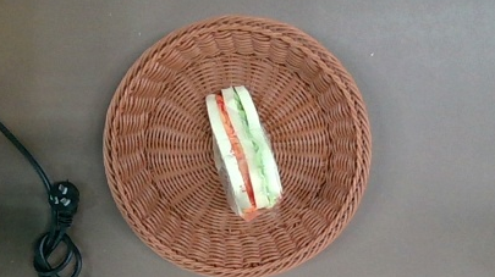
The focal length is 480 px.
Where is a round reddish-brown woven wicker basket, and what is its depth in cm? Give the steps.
Location: (161, 175)
Opposite edges: (104, 147), (370, 147)
Apparent size = 370 − 104 = 266 px
Physical size ≈ 29.1 cm
Distance = focal length × physical size ÷ apparent size = 480 × 29.1 ÷ 266 = 52.5 cm
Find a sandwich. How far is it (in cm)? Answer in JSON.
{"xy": [246, 165], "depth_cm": 47.6}
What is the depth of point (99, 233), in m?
0.603
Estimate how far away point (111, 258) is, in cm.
61.2
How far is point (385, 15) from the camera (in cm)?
53.1
